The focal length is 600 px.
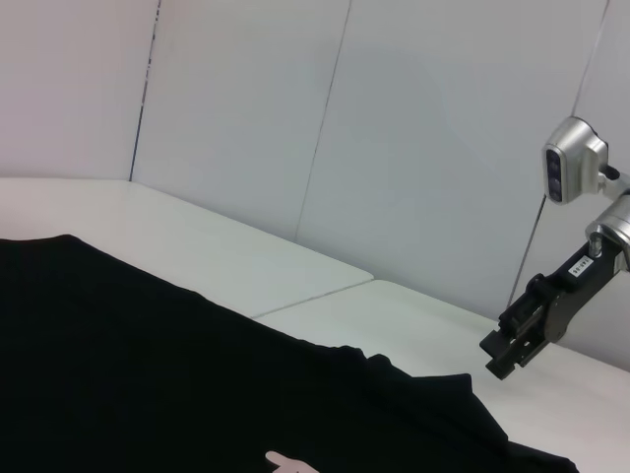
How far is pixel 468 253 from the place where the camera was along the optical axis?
2.955 feet

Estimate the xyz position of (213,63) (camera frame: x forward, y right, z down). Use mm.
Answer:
(1051, -166, -308)

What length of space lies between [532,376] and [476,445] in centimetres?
23.7

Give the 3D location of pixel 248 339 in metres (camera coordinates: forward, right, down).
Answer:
(0.589, -0.059, 0.097)

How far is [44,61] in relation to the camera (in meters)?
0.957

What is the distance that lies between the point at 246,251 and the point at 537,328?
0.445 m

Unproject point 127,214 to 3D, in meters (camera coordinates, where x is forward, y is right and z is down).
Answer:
(0.930, -0.279, -0.040)

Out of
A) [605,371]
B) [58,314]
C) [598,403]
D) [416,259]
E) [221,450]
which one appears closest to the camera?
[221,450]

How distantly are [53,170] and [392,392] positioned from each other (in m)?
0.754

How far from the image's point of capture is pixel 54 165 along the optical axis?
40.62 inches

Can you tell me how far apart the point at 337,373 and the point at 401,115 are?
0.493 metres

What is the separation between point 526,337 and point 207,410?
1.069ft

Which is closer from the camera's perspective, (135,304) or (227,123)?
(135,304)

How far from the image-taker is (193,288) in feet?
2.289

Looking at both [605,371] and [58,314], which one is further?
[605,371]

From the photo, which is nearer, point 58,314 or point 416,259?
point 58,314

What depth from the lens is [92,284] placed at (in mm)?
629

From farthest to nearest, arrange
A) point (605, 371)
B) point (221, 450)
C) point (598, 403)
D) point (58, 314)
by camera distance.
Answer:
point (605, 371) > point (598, 403) > point (58, 314) > point (221, 450)

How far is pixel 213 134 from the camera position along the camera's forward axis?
1.073m

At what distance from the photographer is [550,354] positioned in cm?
79.4

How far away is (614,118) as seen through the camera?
0.793 meters

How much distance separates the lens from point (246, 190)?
41.74 inches

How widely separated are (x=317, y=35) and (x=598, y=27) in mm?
404
